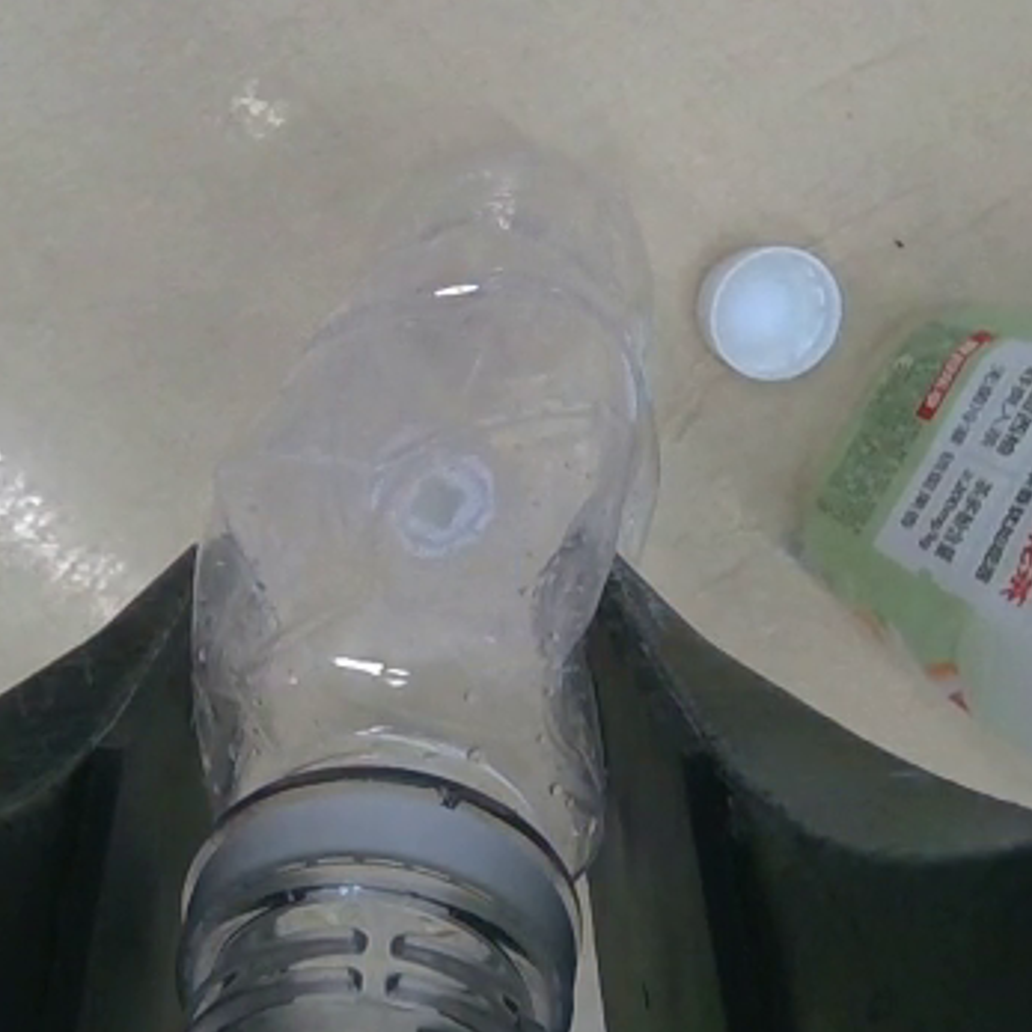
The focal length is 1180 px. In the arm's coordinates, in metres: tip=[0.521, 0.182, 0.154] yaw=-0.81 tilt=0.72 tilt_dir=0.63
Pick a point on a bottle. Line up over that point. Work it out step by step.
Bottle: at (438, 489)
Spot straight below the gripper: (408, 566)
Gap right in the picture ~ 0.001 m
Gap up in the picture ~ 0.014 m
Picture right, in the arm's axes = (cos(yaw), sin(yaw)) = (cos(-0.81), sin(-0.81)) = (0.689, -0.724)
Picture up, in the arm's axes = (-sin(yaw), cos(yaw)) = (0.724, 0.689)
Move = gap right * picture right + gap up * picture up = 0.001 * (0.689, -0.724) + 0.014 * (0.724, 0.689) = (0.011, 0.009) m
Target = tip + move = (0.521, 0.182) + (0.011, 0.009) = (0.532, 0.191) m
Length of the move = sqrt(0.011**2 + 0.009**2) = 0.014 m
Lined up before the move (within 0.02 m)? 0.014 < 0.02, so yes
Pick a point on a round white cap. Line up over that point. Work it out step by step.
Round white cap: at (768, 301)
Spot straight below the gripper: (408, 566)
Gap right in the picture ~ 0.095 m
Gap up in the picture ~ 0.026 m
Picture right, in the arm's axes = (cos(yaw), sin(yaw)) = (cos(-0.81), sin(-0.81)) = (0.689, -0.724)
Picture up, in the arm's axes = (-sin(yaw), cos(yaw)) = (0.724, 0.689)
Move = gap right * picture right + gap up * picture up = 0.095 * (0.689, -0.724) + 0.026 * (0.724, 0.689) = (0.084, -0.051) m
Target = tip + move = (0.521, 0.182) + (0.084, -0.051) = (0.605, 0.131) m
Length of the move = sqrt(0.084**2 + (-0.051)**2) = 0.098 m
Lined up before the move (within 0.02 m)? 0.098 >= 0.02, so no
